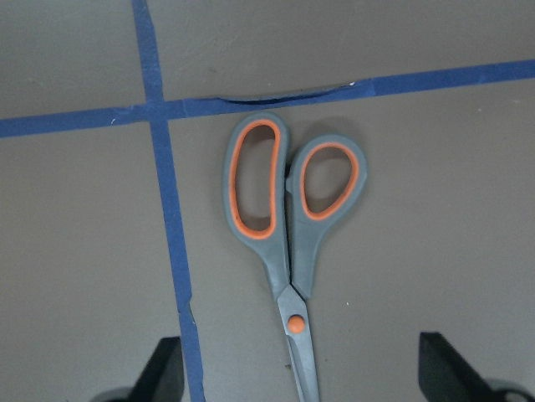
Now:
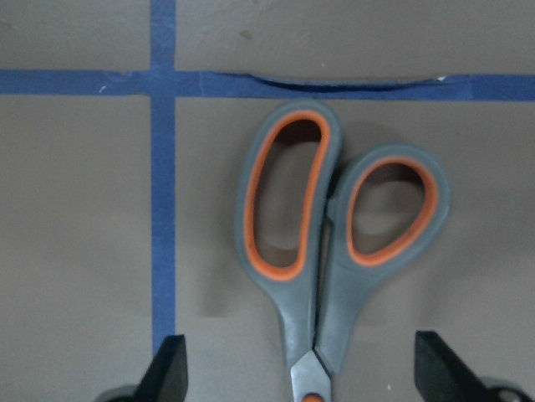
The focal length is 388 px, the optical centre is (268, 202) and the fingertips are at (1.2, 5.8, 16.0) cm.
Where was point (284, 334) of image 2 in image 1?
[269, 276]
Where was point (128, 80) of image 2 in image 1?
[131, 112]
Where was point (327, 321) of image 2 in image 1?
[297, 262]
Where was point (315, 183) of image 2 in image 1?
[275, 169]
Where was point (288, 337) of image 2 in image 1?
[272, 277]
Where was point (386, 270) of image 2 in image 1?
[332, 221]
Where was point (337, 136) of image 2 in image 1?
[285, 134]
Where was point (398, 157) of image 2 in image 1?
[328, 143]
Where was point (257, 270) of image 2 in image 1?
[243, 234]
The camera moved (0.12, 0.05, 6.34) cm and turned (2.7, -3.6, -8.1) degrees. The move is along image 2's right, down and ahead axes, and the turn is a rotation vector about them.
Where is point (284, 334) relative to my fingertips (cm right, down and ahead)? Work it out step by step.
In image 1: (269, 276)
Lens distortion: small
Corrected for the turn = (269, 276) rotated by (-2.7, 3.6, 8.1) degrees = (282, 296)
Shift in y = 296 - 334 = -38 px
Pixels from centre = 296 - 202 = 94 px
Depth = (focal length * move down - pixels from centre * move ahead) / shift = (388 * 0.05 - 94 * 6.34) / (-38) = (19.4 - 595.96) / (-38) = -576.56 / (-38) = 15.2 cm
Right of the camera = (x - centre x) * depth / focal length = (284 - 268) * 15.2 / 388 = 0.6 cm
Down from the camera = (y - centre y) * depth / focal length = (334 - 202) * 15.2 / 388 = 5.2 cm
From the fingertips = (right, down, depth) - fingertips = (0.6, 5.2, 15.2) - (1.2, 5.8, 16.0) = (-0.6, -0.6, -0.8) cm
Between the fingers? yes
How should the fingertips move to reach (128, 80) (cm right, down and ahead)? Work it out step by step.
In image 1: (131, 112)
Lens distortion: small
Corrected for the turn = (131, 112) rotated by (-2.7, 3.6, 8.1) degrees = (171, 116)
Shift in x = 171 - 128 = 43 px
Pixels from centre = 171 - 268 = -97 px
Depth = (focal length * move right - pixels from centre * move ahead) / shift = (388 * 0.12 - (-97) * 6.34) / 43 = (46.56 - (-614.98)) / 43 = 661.54 / 43 = 15.4 cm
Right of the camera = (x - centre x) * depth / focal length = (128 - 268) * 15.4 / 388 = -5.6 cm
Down from the camera = (y - centre y) * depth / focal length = (80 - 202) * 15.4 / 388 = -4.8 cm
From the fingertips = (right, down, depth) - fingertips = (-5.6, -4.8, 15.4) - (1.2, 5.8, 16.0) = (-6.8, -10.6, -0.6) cm
Between the fingers? no
